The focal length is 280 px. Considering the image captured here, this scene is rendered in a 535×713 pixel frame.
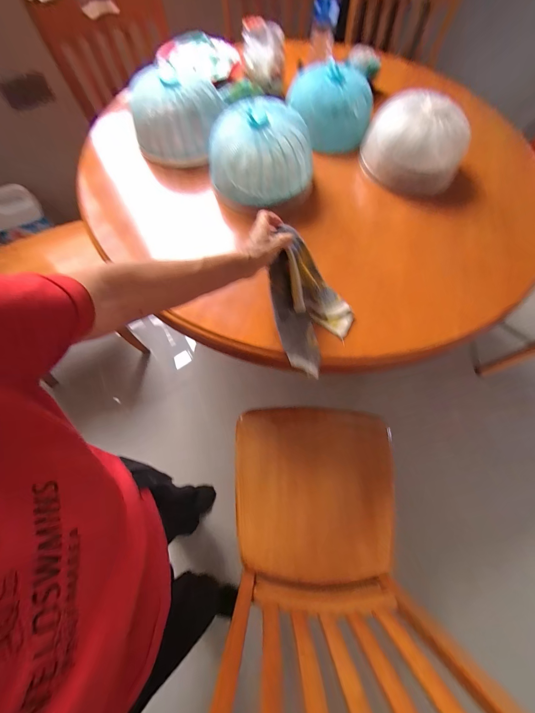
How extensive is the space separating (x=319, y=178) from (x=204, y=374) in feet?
3.24

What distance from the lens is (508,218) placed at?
2.446 feet

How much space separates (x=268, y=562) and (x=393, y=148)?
3.337 feet

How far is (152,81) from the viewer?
0.68 m

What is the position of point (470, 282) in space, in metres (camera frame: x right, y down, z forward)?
(0.450, -0.165, 0.625)

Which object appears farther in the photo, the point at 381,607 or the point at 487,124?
the point at 487,124

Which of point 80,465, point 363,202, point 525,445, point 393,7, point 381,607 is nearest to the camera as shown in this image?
point 80,465

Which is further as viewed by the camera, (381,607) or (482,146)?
(482,146)

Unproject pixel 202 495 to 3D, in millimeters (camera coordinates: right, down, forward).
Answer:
(-239, 510, 1029)

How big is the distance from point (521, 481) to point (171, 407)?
5.924 feet

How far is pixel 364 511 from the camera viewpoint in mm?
682

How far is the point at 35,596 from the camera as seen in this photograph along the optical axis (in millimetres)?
190

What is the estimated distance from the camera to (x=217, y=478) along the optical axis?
126.3 centimetres

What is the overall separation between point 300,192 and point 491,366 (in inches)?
44.14

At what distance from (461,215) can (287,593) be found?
3.298 feet

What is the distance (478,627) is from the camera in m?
1.28

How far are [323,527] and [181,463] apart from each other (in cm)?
81.7

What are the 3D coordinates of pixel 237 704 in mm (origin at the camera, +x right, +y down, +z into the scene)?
(-45, 526, 426)

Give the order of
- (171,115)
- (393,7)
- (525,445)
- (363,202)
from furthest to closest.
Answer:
(525,445) → (393,7) → (171,115) → (363,202)

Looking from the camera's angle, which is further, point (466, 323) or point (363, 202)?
point (363, 202)

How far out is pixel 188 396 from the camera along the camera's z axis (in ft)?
4.66

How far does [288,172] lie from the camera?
63.1cm

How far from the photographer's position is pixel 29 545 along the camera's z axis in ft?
0.64
